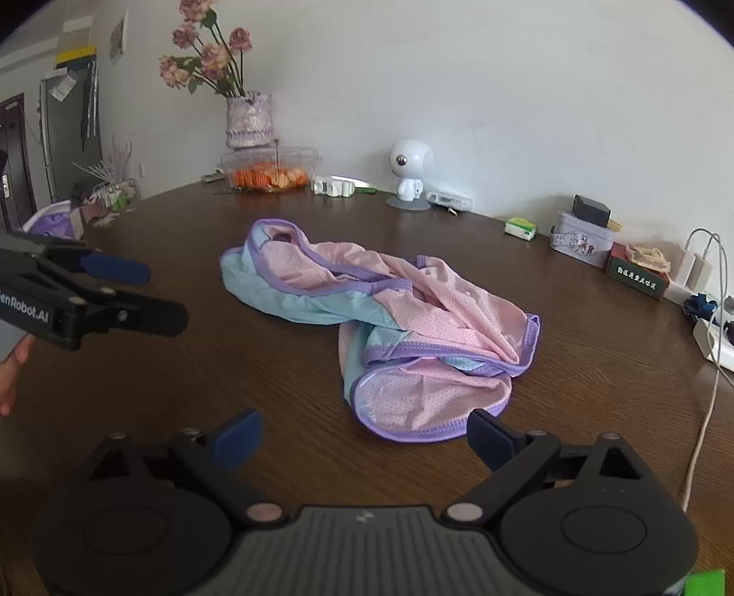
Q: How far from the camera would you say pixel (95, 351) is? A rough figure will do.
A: 24 cm.
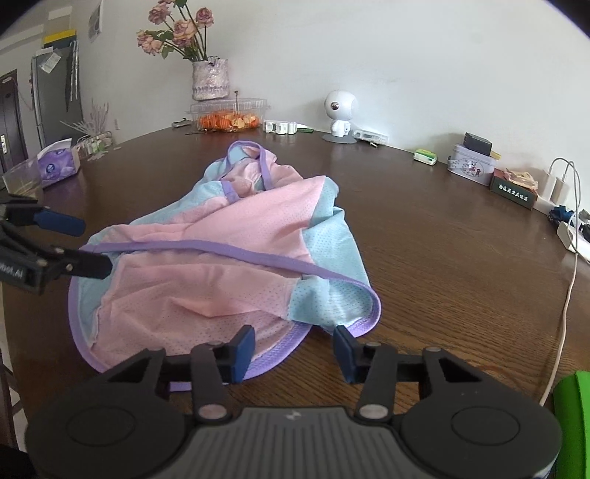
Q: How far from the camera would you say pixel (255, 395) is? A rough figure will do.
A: 14 cm.
